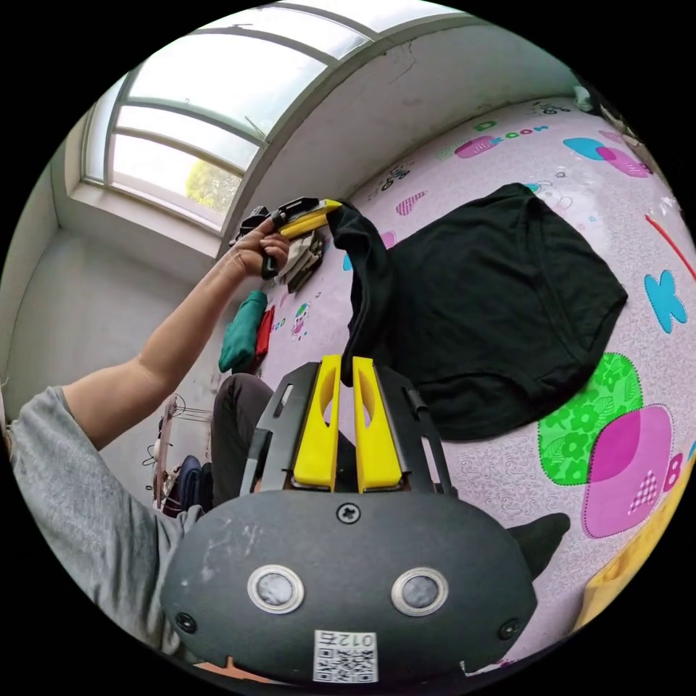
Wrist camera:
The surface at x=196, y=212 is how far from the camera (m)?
Around 1.196 meters
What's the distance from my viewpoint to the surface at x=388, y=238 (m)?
Around 0.508 meters
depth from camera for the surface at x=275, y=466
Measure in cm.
Around 5.8 centimeters
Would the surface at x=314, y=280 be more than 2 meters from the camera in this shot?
Nope
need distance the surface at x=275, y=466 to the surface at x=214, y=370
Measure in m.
Around 2.160 meters
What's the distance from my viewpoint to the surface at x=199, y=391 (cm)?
Around 163.1 centimeters
